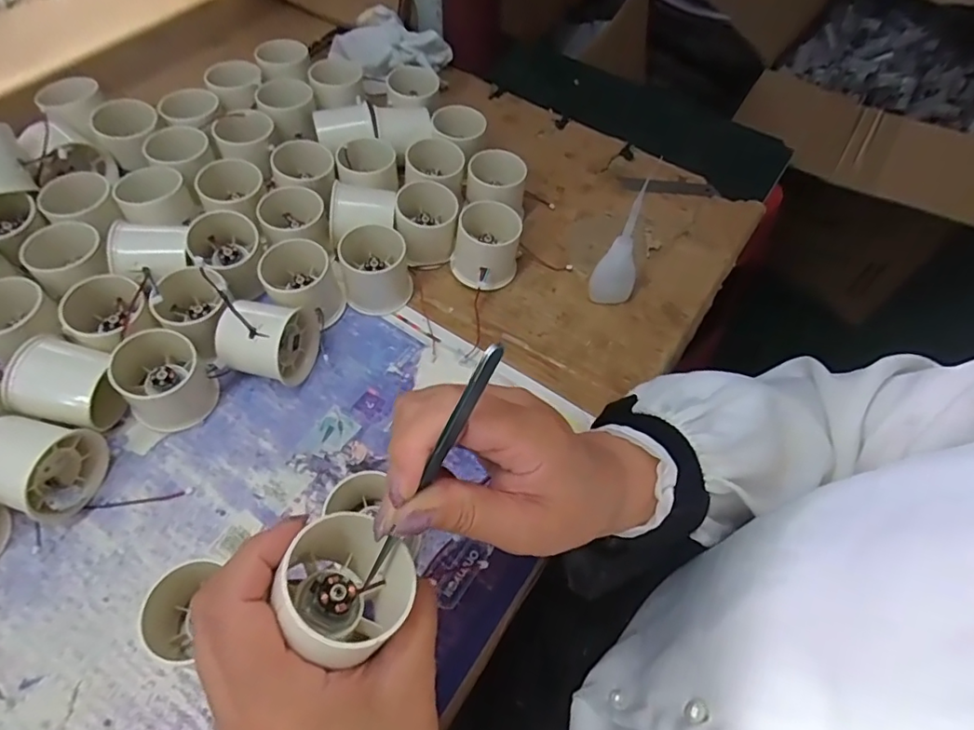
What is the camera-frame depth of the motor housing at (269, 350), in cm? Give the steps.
Opposite edges: (214, 343), (320, 343)
Actual size parallel to the image plane ≈ 7.6 cm
Size in the image = 320 - 214 = 106 px
Focal length ≈ 550 px
Depth = focal length × actual size / size in the image = 550 × 7.6 / 106 = 39.4 cm
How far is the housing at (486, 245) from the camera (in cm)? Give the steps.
Opposite edges: (486, 200), (486, 290)
Actual size parallel to the image plane ≈ 7.5 cm
Size in the image = 290 - 200 = 90 px
Depth = focal length × actual size / size in the image = 550 × 7.5 / 90 = 45.8 cm
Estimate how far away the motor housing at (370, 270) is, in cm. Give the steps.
Opposite edges: (375, 224), (375, 316)
Actual size parallel to the image plane ≈ 7.3 cm
Size in the image = 316 - 224 = 92 px
Depth = focal length × actual size / size in the image = 550 × 7.3 / 92 = 43.6 cm
